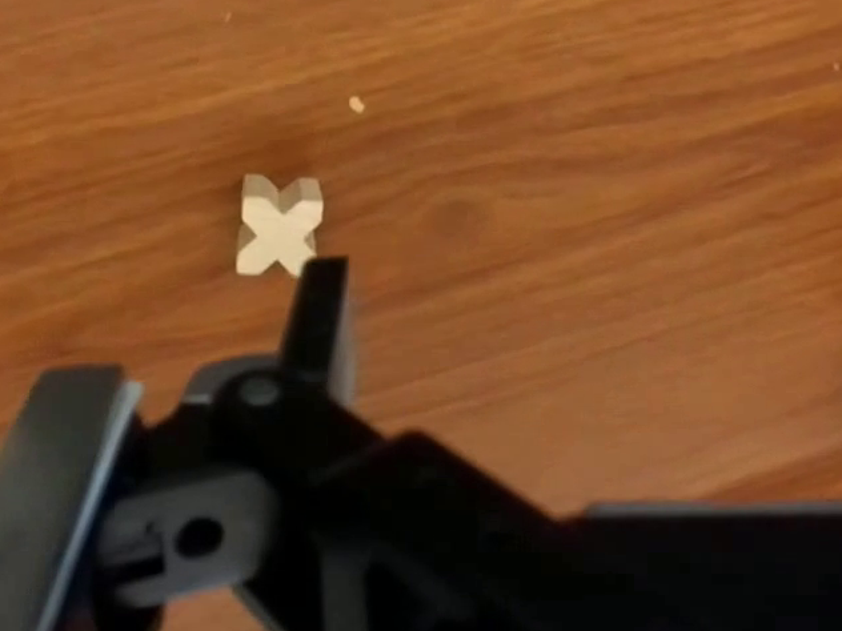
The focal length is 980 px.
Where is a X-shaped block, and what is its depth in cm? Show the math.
Pixel: (280, 210)
Endpoints: (243, 224), (314, 229)
Apparent size = √((314 - 243)² + (229 - 224)²) = 71 px
Real size ≈ 2.1 cm
Depth = focal length · real size / apparent size = 980 · 2.1 / 71 = 29.0 cm
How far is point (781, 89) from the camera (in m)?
0.343
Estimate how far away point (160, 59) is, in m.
0.299
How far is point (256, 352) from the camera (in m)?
0.332
